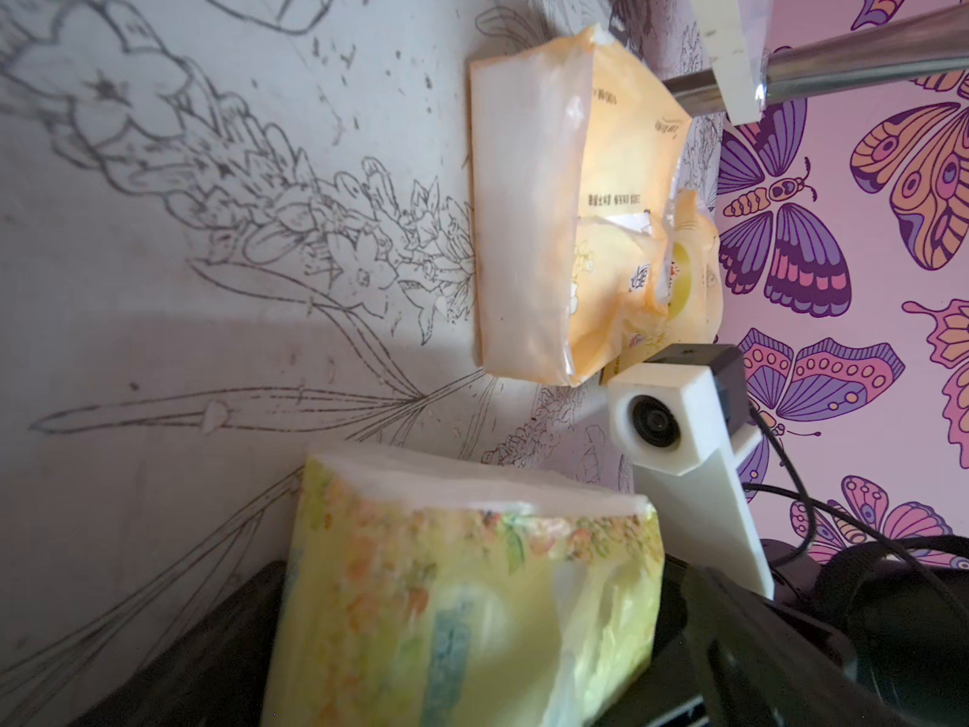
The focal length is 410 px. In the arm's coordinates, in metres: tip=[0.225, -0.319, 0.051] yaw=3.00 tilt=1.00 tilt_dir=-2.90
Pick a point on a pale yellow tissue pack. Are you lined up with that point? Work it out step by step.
Pale yellow tissue pack: at (581, 125)
Going straight down, the gripper lands at: (383, 532)
Offset right in the image ≈ 0.038 m
Offset up in the image ≈ 0.105 m
Image right, in the arm's axes = (cos(yaw), sin(yaw)) = (cos(3.00), sin(3.00)) = (-0.990, 0.141)
Image up, in the arm's axes = (-sin(yaw), cos(yaw)) = (-0.141, -0.990)
Move = offset right × image right + offset up × image up = 0.038 × (-0.990, 0.141) + 0.105 × (-0.141, -0.990) = (-0.052, -0.099) m
New position = tip + move = (0.225, -0.319) + (-0.052, -0.099) = (0.173, -0.418) m
Distance to move = √((-0.052)² + (-0.099)²) = 0.112 m
Lined up (within 0.02 m)? 0.112 ≥ 0.02, so no
